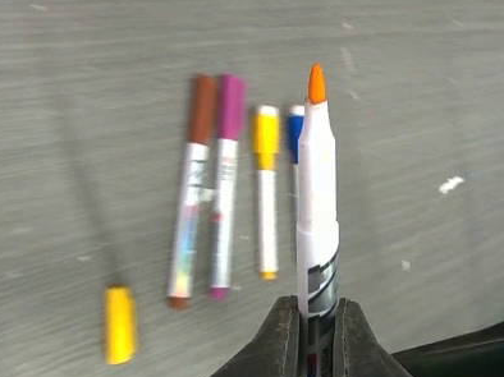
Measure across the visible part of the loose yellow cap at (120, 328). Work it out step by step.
True size ≈ 4.4 cm
Opposite edges: (119, 285), (121, 363)
Size in pixels = √((121 − 119)² + (363 − 285)²) = 78 px
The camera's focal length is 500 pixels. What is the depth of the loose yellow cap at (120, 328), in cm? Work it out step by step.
Distance from the camera = focal length × true size ÷ size in pixels = 500 × 4.4 ÷ 78 = 28.2 cm
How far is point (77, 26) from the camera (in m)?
0.265
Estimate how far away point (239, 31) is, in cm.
32.2
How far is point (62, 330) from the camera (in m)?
0.268
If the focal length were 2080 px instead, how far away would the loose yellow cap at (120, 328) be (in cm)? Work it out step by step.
Distance from the camera = focal length × true size ÷ size in pixels = 2080 × 4.4 ÷ 78 = 117.3 cm
